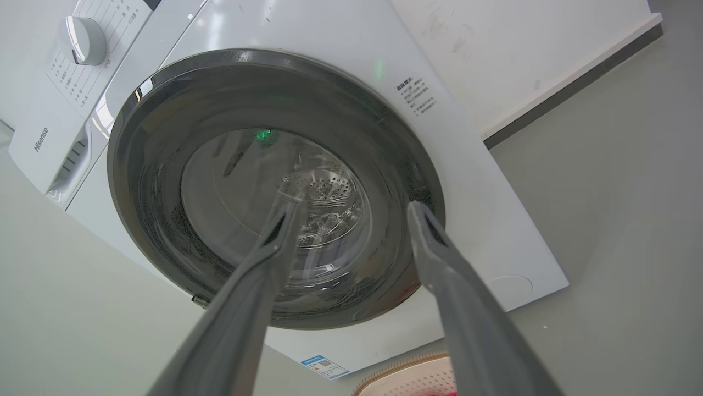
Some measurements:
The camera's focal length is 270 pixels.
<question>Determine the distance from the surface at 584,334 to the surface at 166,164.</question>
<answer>About 725 millimeters</answer>
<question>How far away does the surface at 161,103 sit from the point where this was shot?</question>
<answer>About 334 millimeters</answer>
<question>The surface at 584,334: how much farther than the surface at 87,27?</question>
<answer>About 115 millimeters</answer>
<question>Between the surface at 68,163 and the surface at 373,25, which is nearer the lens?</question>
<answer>The surface at 373,25</answer>
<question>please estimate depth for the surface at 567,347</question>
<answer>About 449 millimeters</answer>
